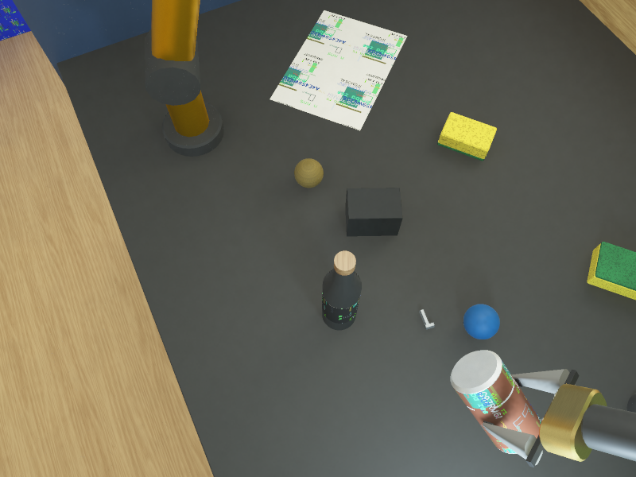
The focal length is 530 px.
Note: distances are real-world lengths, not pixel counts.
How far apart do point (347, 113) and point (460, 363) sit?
642mm

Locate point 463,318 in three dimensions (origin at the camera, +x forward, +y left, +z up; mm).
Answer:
(892, -247, -135)

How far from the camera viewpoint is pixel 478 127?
1.06 m

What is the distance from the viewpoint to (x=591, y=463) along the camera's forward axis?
0.82 m

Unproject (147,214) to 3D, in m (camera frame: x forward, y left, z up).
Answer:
(1.014, 0.328, 0.047)

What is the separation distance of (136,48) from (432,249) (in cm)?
80.6

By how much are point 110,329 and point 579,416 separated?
4.582ft

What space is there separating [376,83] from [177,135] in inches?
17.41

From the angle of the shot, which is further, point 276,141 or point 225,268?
point 276,141

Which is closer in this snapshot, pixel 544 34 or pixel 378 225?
pixel 378 225

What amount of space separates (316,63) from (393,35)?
19.9 cm

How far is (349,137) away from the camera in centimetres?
109.4

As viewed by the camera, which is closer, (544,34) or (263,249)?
(263,249)

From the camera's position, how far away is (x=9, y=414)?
1497mm

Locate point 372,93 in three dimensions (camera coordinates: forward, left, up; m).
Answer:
(1.146, -0.118, 0.315)

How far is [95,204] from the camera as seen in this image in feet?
5.90

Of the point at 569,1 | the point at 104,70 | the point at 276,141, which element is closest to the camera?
the point at 276,141

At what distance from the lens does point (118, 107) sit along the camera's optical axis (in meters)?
1.13

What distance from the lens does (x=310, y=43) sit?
1.21 metres

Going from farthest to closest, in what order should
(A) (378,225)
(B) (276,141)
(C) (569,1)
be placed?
(C) (569,1) > (B) (276,141) > (A) (378,225)

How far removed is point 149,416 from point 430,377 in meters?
0.95

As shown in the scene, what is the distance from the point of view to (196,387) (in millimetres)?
871

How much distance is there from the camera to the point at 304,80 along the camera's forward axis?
45.73 inches
